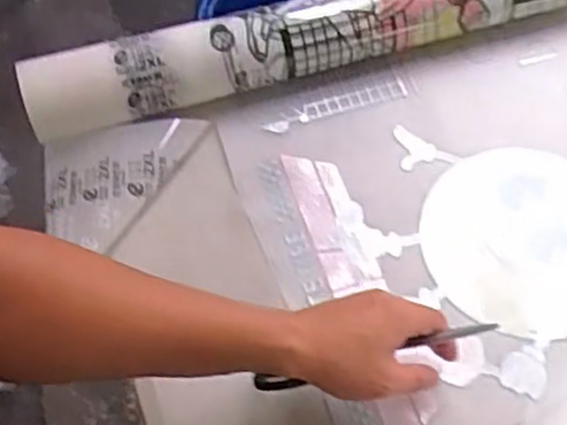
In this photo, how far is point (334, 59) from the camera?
2.477 feet

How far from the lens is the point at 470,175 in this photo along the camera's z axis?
71.9 centimetres

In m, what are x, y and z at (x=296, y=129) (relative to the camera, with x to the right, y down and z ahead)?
(0.012, -0.082, 0.741)

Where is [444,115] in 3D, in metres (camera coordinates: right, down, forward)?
(0.163, -0.098, 0.757)

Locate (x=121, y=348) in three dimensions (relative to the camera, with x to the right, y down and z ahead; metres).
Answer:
(-0.101, 0.085, 0.469)

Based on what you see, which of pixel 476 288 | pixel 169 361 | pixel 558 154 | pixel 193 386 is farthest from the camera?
pixel 558 154

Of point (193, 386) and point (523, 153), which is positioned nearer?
point (193, 386)

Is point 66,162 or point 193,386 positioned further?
point 66,162

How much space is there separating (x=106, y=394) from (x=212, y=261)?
0.77m

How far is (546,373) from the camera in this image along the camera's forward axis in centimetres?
62.9

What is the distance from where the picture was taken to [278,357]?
508mm

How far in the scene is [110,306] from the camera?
0.46 m

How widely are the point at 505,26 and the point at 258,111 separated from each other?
28.3cm

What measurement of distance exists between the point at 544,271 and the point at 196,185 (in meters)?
0.33

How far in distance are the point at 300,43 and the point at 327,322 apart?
1.058 feet

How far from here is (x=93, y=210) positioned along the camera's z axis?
0.69 meters

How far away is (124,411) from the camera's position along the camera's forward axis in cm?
133.7

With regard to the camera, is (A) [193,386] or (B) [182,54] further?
(B) [182,54]

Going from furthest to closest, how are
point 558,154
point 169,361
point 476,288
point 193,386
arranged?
1. point 558,154
2. point 476,288
3. point 193,386
4. point 169,361

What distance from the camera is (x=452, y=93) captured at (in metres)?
0.77

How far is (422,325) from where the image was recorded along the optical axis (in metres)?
0.56

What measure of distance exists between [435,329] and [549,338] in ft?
0.48

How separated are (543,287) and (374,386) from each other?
231mm
